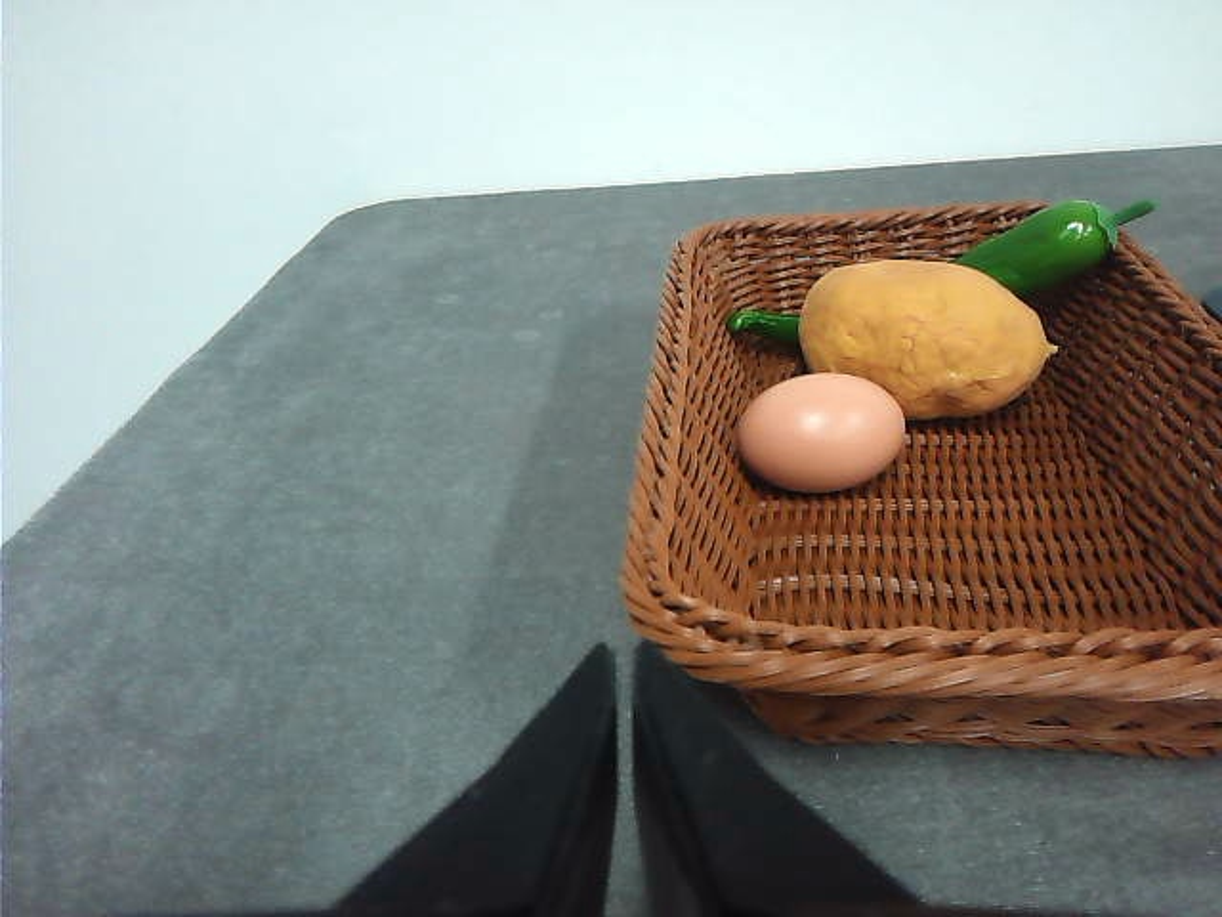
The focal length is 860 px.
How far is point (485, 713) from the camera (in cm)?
26.5
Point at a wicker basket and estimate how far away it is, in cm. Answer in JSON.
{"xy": [707, 575], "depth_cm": 25.8}
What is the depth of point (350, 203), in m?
0.719
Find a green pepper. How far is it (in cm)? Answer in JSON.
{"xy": [1041, 241], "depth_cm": 36.1}
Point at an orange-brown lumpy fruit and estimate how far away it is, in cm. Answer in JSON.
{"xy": [927, 339], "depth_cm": 32.1}
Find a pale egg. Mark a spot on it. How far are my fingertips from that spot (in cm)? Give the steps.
Where the fingertips would meet: at (632, 667), depth ≈ 12.3 cm
Pale egg: at (821, 430), depth ≈ 30.1 cm
Forward = object depth − fingertip depth = 30.1 − 12.3 = 17.8 cm
Right of the fingertips ≈ 6.7 cm
Down from the fingertips ≈ -4.0 cm
Distance = √(forward² + right² + down²) = √(17.8² + 6.7² + (-4.0)²) = 19.4 cm
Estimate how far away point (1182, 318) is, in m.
0.307
